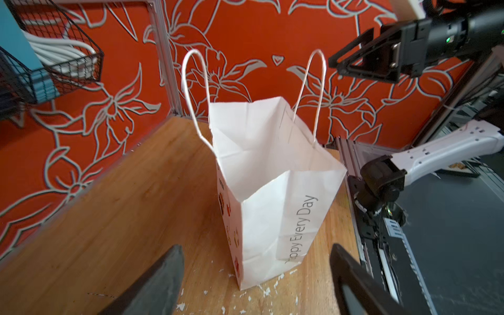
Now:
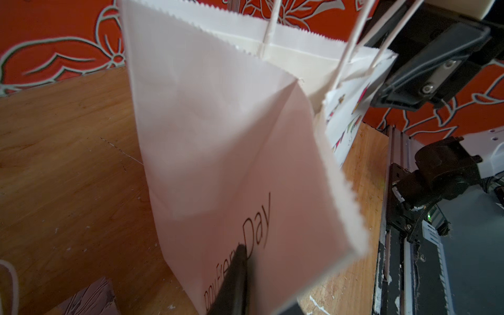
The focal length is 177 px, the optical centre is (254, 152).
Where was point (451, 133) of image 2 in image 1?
[380, 130]
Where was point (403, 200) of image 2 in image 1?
[366, 210]
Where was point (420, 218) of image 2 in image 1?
[381, 219]
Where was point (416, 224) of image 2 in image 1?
[380, 228]
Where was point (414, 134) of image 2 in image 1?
[355, 138]
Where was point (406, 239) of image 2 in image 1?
[379, 246]
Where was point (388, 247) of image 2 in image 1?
[368, 260]
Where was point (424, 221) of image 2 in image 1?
[386, 219]
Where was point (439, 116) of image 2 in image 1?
[367, 120]
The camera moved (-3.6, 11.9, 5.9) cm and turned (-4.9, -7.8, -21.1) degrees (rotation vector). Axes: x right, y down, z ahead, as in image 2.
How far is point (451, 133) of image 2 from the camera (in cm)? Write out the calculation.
Match in image 1: (380, 130)
Lens distortion: small
Corrected for the turn = (380, 130) rotated by (4.9, 7.8, 21.1) degrees = (423, 169)
Disparity in y = 169 - 133 = 36 px
Pixels from centre = 169 - 152 = 17 px
Depth = (focal length * move down - pixels from centre * move ahead) / disparity = (177 * 11.9 - 17 * 5.9) / 36 = (2106.3 - 100.3) / 36 = 2006 / 36 = 55.7 cm
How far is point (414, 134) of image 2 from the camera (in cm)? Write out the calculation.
Match in image 1: (355, 138)
Lens distortion: small
Corrected for the turn = (355, 138) rotated by (4.9, 7.8, 21.1) degrees = (390, 167)
Disparity in y = 167 - 134 = 33 px
Pixels from centre = 167 - 152 = 15 px
Depth = (focal length * move down - pixels from centre * move ahead) / disparity = (177 * 11.9 - 15 * 5.9) / 33 = (2106.3 - 88.5) / 33 = 2017.8 / 33 = 61.1 cm
